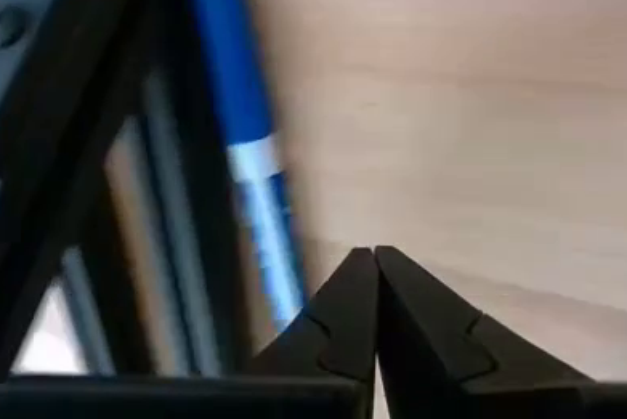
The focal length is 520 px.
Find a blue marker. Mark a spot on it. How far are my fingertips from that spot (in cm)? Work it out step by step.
Where the fingertips would meet: pixel (355, 268), depth ≈ 11.0 cm
Blue marker: pixel (223, 16), depth ≈ 11.9 cm
Forward = object depth − fingertip depth = 11.9 − 11.0 = 0.9 cm
Right of the fingertips ≈ -2.9 cm
Down from the fingertips ≈ -5.6 cm
Straight-line distance = √(forward² + right² + down²) = √(0.9² + (-2.9)² + (-5.6)²) = 6.4 cm
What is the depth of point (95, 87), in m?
0.107
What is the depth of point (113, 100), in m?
0.109
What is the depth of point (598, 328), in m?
0.112
